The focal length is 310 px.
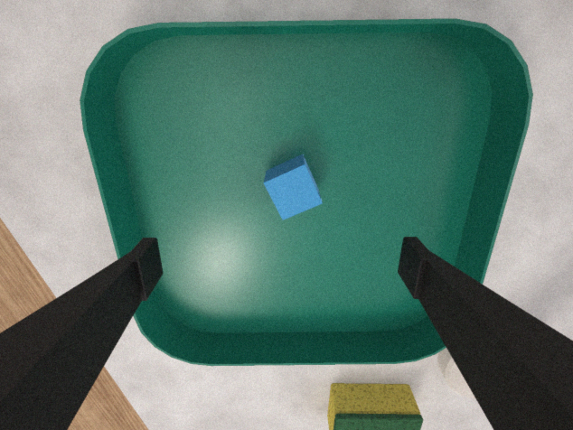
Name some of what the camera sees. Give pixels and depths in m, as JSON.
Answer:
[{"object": "block", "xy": [292, 187], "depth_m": 0.218}, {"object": "tray", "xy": [366, 148], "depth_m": 0.239}, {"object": "sponge", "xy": [372, 408], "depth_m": 0.318}]

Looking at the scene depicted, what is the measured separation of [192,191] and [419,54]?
0.637 feet

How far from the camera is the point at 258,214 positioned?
0.856ft

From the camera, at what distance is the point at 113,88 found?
0.711 feet

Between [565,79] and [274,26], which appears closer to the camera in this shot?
[274,26]

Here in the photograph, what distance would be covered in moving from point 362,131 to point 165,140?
0.486 feet

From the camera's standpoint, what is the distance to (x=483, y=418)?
14.62 inches

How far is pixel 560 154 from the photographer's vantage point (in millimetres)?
244

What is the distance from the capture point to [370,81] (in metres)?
0.22

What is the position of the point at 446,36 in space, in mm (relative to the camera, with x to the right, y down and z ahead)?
(106, -119, 209)

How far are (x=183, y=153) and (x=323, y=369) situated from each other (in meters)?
0.26

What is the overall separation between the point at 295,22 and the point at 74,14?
0.15 m

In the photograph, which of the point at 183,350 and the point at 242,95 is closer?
the point at 242,95

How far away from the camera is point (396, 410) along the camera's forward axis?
1.040 feet

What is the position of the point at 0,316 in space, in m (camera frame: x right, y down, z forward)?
(-0.990, 0.351, 1.087)

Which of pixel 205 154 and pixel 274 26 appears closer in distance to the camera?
pixel 274 26

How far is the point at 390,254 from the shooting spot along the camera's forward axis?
0.28 meters

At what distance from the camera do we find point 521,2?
0.667ft
